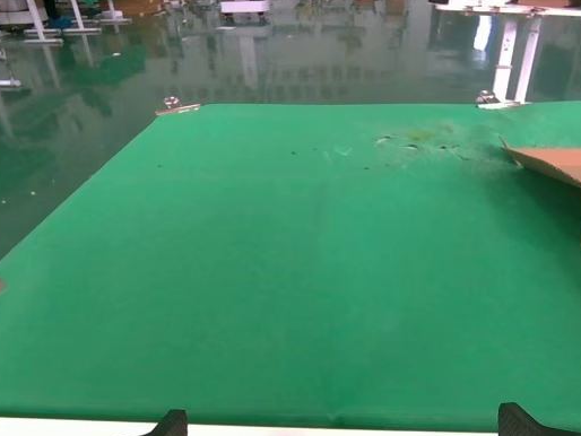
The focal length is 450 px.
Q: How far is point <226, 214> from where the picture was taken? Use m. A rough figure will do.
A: 0.45 m
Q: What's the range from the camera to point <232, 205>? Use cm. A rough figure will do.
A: 46 cm
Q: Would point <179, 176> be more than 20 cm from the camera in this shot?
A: yep
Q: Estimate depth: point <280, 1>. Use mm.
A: 5341 mm
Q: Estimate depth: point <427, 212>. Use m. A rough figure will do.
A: 0.44 m
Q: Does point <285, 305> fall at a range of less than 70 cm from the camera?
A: yep
